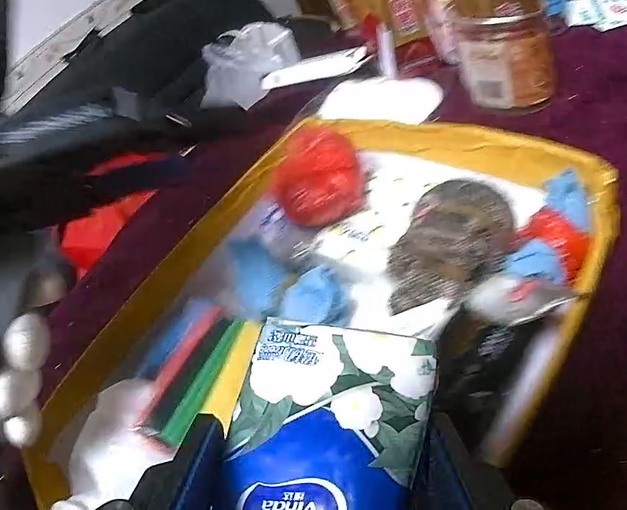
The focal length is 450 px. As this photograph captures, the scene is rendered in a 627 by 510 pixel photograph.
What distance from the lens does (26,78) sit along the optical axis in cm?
108.8

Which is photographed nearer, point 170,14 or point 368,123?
point 368,123

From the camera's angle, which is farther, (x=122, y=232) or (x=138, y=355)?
(x=122, y=232)

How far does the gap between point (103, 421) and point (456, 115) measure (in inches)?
12.91

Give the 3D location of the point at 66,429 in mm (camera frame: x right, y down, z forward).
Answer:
(-164, 110, 245)

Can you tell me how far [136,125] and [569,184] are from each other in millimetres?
198

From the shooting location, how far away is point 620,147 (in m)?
0.248

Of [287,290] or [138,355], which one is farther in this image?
[138,355]

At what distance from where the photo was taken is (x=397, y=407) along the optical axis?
4.02 inches

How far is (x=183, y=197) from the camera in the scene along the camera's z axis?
1.347 ft

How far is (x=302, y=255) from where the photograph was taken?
0.253 metres

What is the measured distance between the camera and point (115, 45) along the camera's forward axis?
44.38 inches

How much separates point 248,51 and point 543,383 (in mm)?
1102

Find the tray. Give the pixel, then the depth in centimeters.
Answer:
(604, 172), 18.8 centimeters

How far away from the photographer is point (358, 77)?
43.8 centimetres

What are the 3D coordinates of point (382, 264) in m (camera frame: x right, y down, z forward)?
(0.035, 0.004, 0.226)

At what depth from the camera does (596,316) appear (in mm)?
183

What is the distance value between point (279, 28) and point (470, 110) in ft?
3.143

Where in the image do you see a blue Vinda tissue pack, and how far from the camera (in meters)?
(324, 456), 0.098 meters
